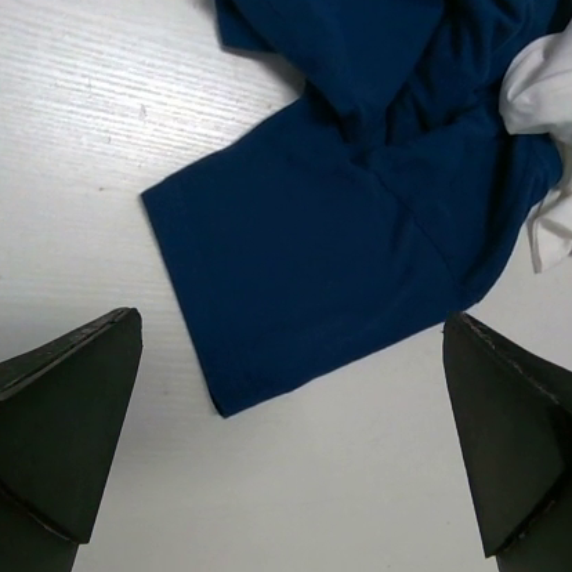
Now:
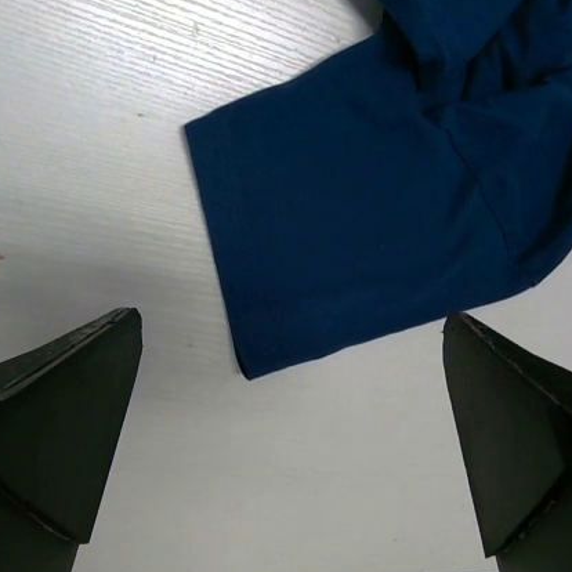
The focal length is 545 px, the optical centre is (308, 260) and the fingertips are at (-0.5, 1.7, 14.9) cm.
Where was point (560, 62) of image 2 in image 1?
[465, 103]
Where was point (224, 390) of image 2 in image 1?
[203, 432]
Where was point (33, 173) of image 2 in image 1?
[9, 250]
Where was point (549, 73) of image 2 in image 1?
[459, 113]
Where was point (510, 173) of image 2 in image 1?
[440, 202]
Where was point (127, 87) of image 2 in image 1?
[88, 166]
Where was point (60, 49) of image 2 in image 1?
[25, 140]
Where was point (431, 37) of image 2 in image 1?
[346, 95]
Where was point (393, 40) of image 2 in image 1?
[315, 101]
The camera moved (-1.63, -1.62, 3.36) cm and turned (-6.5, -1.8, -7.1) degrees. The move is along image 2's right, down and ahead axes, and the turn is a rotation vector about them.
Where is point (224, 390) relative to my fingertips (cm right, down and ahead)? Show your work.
Match in image 1: (203, 432)
Lens distortion: small
With the camera's turn undone = (203, 432) rotated by (6.5, 1.8, 7.1) degrees = (207, 353)
Parallax in y = 353 - 390 = -37 px
Pixels from centre = 353 - 260 = 93 px
Depth = (focal length · move down - pixels from centre · move ahead) / parallax = (545 · (-1.62) - 93 · 3.36) / (-37) = (-882.9 - 312.48) / (-37) = -1195.38 / (-37) = 32.3 cm
Right of the camera = (x - centre x) · depth / focal length = (224 - 308) · 32.3 / 545 = -5.0 cm
Down from the camera = (y - centre y) · depth / focal length = (390 - 260) · 32.3 / 545 = 7.7 cm
From the fingertips = (right, down, depth) - fingertips = (-5.0, 7.7, 32.3) - (-0.5, 1.7, 14.9) = (-4.5, 6.0, 17.4) cm
Between the fingers? no
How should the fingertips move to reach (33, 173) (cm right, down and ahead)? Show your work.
Match in image 1: (9, 250)
Lens distortion: small
With the camera's turn undone = (9, 250) rotated by (6.5, 1.8, 7.1) degrees = (35, 153)
Parallax in y = 153 - 173 = -20 px
Pixels from centre = 153 - 260 = -107 px
Depth = (focal length · move down - pixels from centre · move ahead) / parallax = (545 · (-1.62) - (-107) · 3.36) / (-20) = (-882.9 - (-359.52)) / (-20) = -523.38 / (-20) = 26.2 cm
Right of the camera = (x - centre x) · depth / focal length = (33 - 308) · 26.2 / 545 = -13.2 cm
Down from the camera = (y - centre y) · depth / focal length = (173 - 260) · 26.2 / 545 = -4.2 cm
From the fingertips = (right, down, depth) - fingertips = (-13.2, -4.2, 26.2) - (-0.5, 1.7, 14.9) = (-12.7, -5.9, 11.3) cm
Between the fingers? no
